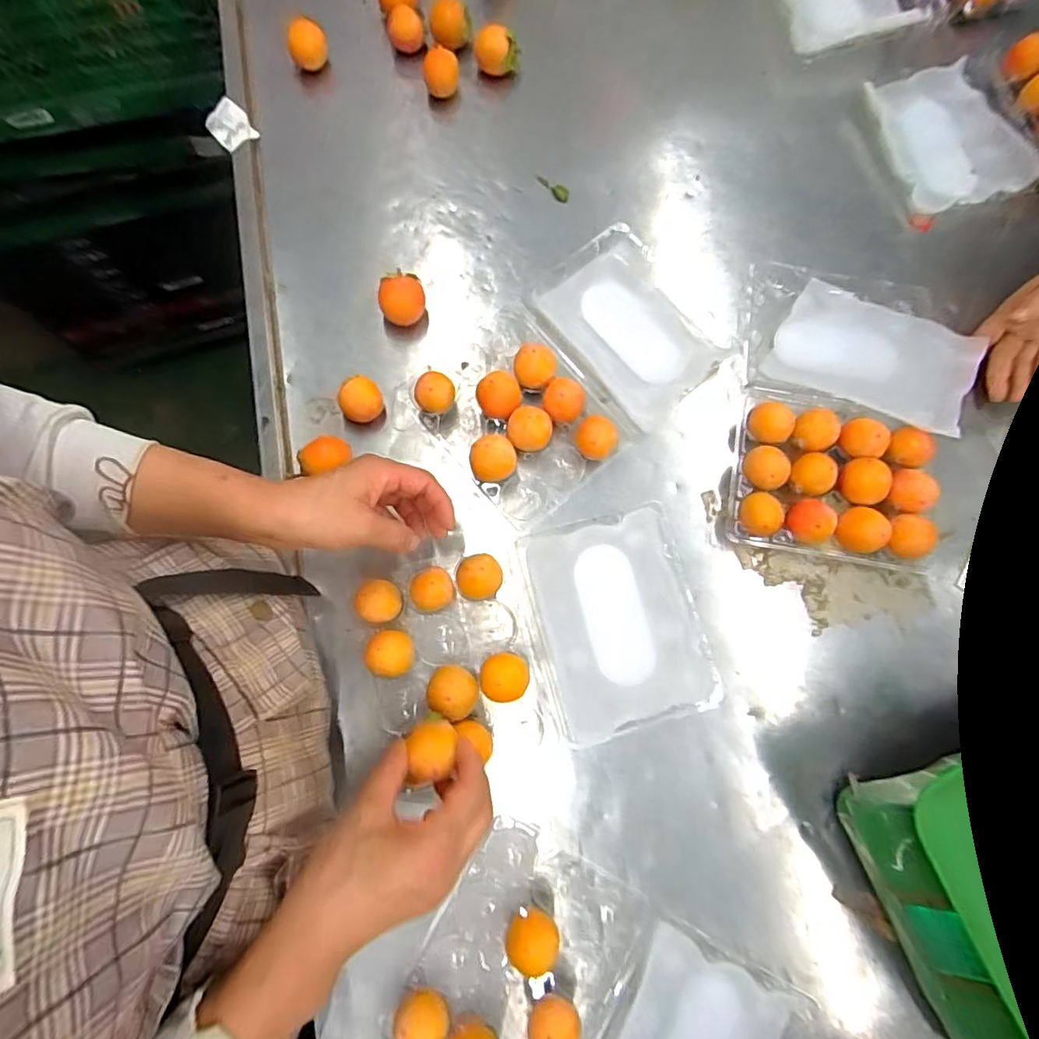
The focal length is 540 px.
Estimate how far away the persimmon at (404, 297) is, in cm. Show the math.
Opposite edges: (402, 272), (402, 329)
Actual size ≈ 5.8 cm
Apparent size = 329 − 272 = 57 px
Depth = focal length × actual size / apparent size = 540 × 5.8 / 57 = 54.9 cm
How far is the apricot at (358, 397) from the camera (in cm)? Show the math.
Opposite edges: (360, 374), (360, 425)
Actual size ≈ 5.0 cm
Apparent size = 425 − 374 = 51 px
Depth = focal length × actual size / apparent size = 540 × 5.0 / 51 = 52.9 cm
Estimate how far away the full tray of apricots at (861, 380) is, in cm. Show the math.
Opposite edges: (820, 279), (776, 546)
Actual size ≈ 26.7 cm
Apparent size = √((820 − 776)² + (546 − 279)²) = 271 px
Depth = focal length × actual size / apparent size = 540 × 26.7 / 271 = 53.2 cm
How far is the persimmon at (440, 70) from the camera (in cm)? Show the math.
Opposite edges: (440, 45), (440, 100)
Actual size ≈ 6.1 cm
Apparent size = 100 − 45 = 55 px
Depth = focal length × actual size / apparent size = 540 × 6.1 / 55 = 59.9 cm
